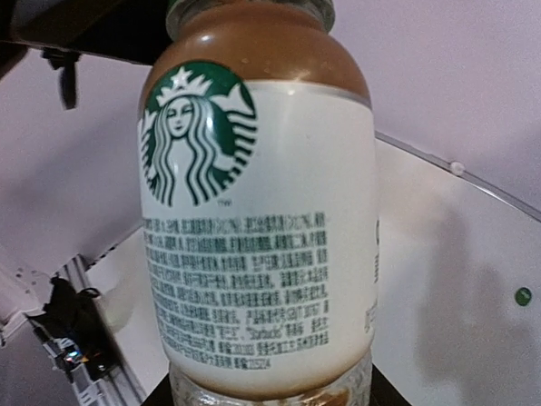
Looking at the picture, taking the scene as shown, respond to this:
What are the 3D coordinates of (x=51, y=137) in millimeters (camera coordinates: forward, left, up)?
(486, 423, 127)

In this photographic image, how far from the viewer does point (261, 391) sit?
0.048m

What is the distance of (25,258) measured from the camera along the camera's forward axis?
54.7cm

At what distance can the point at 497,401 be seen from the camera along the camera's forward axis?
28.5 cm

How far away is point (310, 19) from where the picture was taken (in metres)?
0.057

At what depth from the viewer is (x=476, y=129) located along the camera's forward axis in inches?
20.04

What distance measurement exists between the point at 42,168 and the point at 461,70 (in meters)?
0.827

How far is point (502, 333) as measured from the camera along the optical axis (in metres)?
0.347

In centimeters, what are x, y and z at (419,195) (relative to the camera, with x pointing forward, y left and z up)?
(55.7, -29.1, 1.5)

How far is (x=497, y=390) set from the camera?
296mm

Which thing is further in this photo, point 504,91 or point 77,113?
point 77,113

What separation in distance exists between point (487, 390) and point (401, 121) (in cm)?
56.9

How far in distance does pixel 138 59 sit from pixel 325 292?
11.6cm

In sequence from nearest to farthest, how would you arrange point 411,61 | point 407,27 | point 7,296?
point 7,296, point 407,27, point 411,61

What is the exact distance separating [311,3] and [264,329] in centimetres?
7.0

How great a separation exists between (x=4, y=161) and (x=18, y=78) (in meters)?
0.161

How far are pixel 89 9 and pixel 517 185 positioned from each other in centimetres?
70.1

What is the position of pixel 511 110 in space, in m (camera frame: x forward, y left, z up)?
(0.422, -0.433, 0.167)

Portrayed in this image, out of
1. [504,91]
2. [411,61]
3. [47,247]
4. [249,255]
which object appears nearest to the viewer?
[249,255]

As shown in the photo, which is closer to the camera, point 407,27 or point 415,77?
point 407,27

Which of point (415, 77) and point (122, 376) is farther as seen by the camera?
point (415, 77)

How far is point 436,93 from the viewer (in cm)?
53.6

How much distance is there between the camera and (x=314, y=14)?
61 mm
